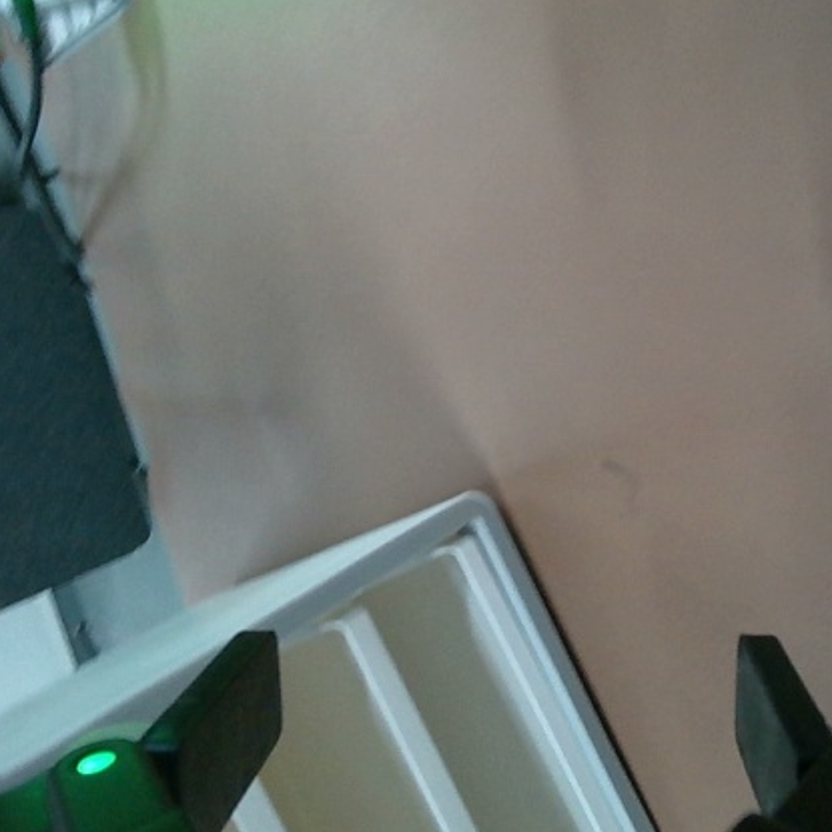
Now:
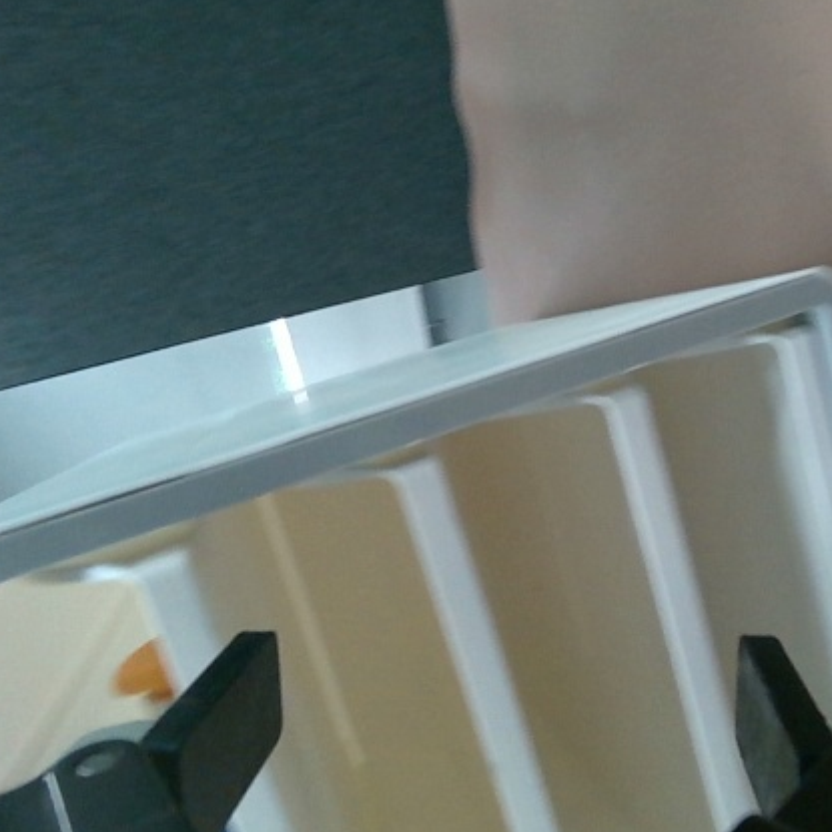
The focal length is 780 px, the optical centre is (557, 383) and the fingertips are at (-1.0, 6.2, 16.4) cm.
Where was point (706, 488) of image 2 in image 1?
[430, 678]
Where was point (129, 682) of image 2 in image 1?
out of view
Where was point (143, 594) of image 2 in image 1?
out of view
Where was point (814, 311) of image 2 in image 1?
[472, 522]
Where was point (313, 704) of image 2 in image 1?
out of view
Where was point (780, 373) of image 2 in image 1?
[461, 574]
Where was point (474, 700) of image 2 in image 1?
out of view
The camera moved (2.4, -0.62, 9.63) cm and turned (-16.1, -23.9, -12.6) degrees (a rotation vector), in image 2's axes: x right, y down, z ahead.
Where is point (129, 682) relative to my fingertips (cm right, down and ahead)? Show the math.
Match in image 1: out of view, so can't triangulate
Depth: about 25.0 cm
Right of the camera: about -13.9 cm
Down from the camera: about 9.7 cm
Offset = (right, down, depth) - fingertips = (-13.9, 9.7, 25.0) - (-1.0, 6.2, 16.4) = (-12.9, 3.5, 8.6) cm
If I closed now, would that point be between the fingertips? no
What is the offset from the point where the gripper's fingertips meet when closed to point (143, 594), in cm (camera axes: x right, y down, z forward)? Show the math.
Match in image 1: out of view, so can't triangulate
Depth: about 18.4 cm
Right of the camera = (x - centre x) * depth / focal length = (143 - 557) * 18.4 / 780 = -9.8 cm
Down from the camera = (y - centre y) * depth / focal length = (594 - 383) * 18.4 / 780 = 5.0 cm
Offset = (right, down, depth) - fingertips = (-9.8, 5.0, 18.4) - (-1.0, 6.2, 16.4) = (-8.8, -1.2, 2.0) cm
If I closed now, would that point be between the fingertips? no
